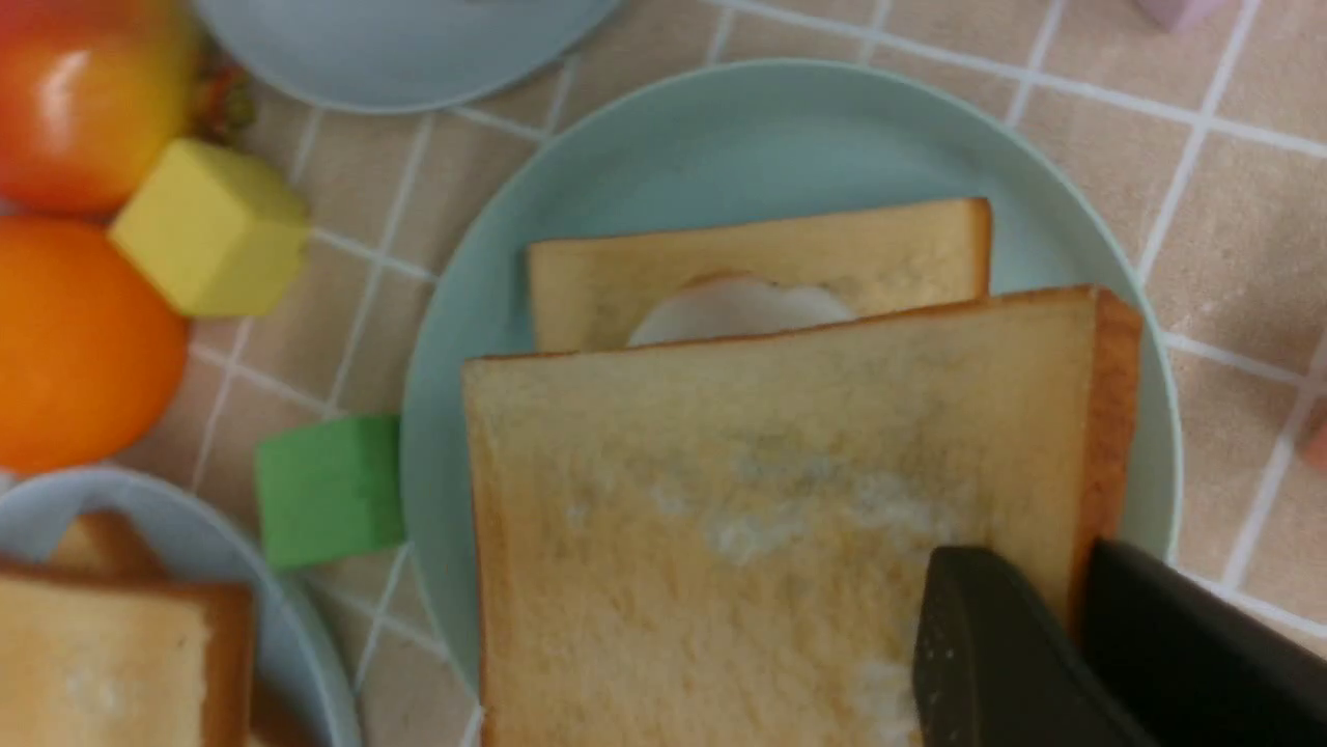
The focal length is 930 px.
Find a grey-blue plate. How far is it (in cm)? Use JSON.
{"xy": [31, 508], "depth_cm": 30.5}
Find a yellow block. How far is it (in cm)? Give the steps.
Location: (214, 228)
Edge pixels: (168, 300), (265, 164)
Span in pixels = sqrt((265 - 168)^2 + (300 - 164)^2) = 167 px
Physical span: about 5.3 cm
Distance from the camera = focal length * physical span / span in pixels = 930 * 5.3 / 167 = 29.5 cm
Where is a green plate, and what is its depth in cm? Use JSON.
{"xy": [726, 134], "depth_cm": 24.4}
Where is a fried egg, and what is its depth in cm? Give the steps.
Location: (736, 306)
Edge pixels: (647, 315), (837, 297)
Span in pixels = sqrt((837 - 647)^2 + (315 - 297)^2) = 191 px
Physical span: about 4.3 cm
Distance from the camera = focal length * physical span / span in pixels = 930 * 4.3 / 191 = 20.9 cm
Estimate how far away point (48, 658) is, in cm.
27.7
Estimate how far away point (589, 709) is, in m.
0.142
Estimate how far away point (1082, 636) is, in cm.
10.6
